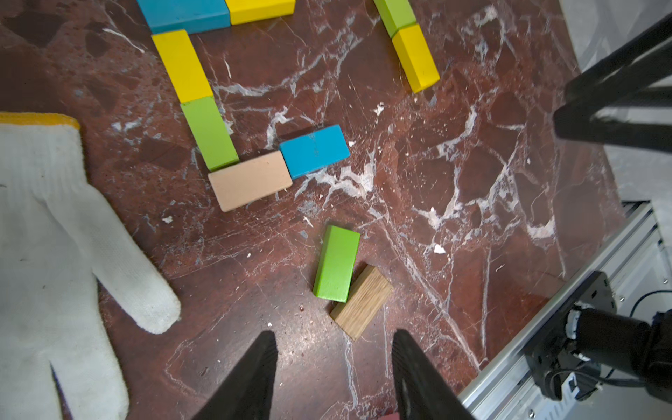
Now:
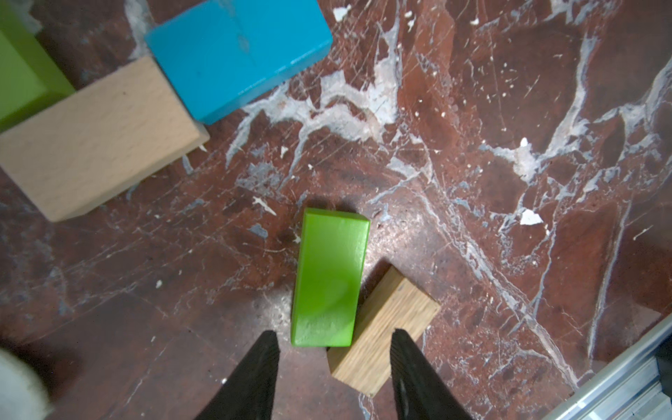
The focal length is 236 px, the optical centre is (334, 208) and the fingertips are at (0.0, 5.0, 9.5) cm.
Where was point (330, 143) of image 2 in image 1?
[342, 196]
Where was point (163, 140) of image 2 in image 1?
[278, 183]
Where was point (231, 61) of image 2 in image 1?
[310, 157]
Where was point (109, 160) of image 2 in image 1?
[254, 188]
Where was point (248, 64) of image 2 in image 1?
[317, 159]
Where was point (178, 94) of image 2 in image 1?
[287, 166]
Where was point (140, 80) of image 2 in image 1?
[274, 159]
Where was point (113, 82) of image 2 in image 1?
[265, 158]
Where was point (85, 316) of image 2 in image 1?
[206, 268]
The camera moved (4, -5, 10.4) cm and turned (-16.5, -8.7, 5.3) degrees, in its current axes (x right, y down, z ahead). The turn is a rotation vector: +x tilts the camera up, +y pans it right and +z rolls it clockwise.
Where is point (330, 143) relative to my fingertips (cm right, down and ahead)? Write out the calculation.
Same point in image 1: (342, 196)
Lens distortion: small
Without the rotation = (342, 196) rotated by (16.5, 8.7, -5.3) degrees = (376, 121)
Parallax in x = 376 − 330 = 46 px
Pixels from centre = 376 − 334 = 42 px
Depth = (focal length × move right − pixels from centre × move ahead) ÷ parallax = (236 × 4 − 42 × 10.4) ÷ 46 = (944 − 436.8) ÷ 46 = 507.2 ÷ 46 = 11.0 cm
Right of the camera = (x − centre x) × depth ÷ focal length = (330 − 334) × 11.0 ÷ 236 = -0.2 cm
Down from the camera = (y − centre y) × depth ÷ focal length = (143 − 208) × 11.0 ÷ 236 = -3.0 cm
Offset = (right, down, depth) − fingertips = (-0.2, -3.0, 11.0) − (0.0, 5.0, 9.5) = (-0.2, -8.0, 1.5) cm
Between the fingers? no
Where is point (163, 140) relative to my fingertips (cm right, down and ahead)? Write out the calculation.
Same point in image 1: (278, 183)
Lens distortion: small
Without the rotation = (278, 183) rotated by (16.5, 8.7, -5.3) degrees = (307, 116)
Parallax in x = 307 − 163 = 144 px
Pixels from centre = 307 − 334 = -27 px
Depth = (focal length × move right − pixels from centre × move ahead) ÷ parallax = (236 × 4 − (-27) × 10.4) ÷ 144 = (944 − (-280.8)) ÷ 144 = 1224.8 ÷ 144 = 8.5 cm
Right of the camera ≈ -6.2 cm
Down from the camera ≈ -2.3 cm
Offset = (right, down, depth) − fingertips = (-6.2, -2.3, 8.5) − (0.0, 5.0, 9.5) = (-6.2, -7.3, -1.0) cm
Between the fingers? no
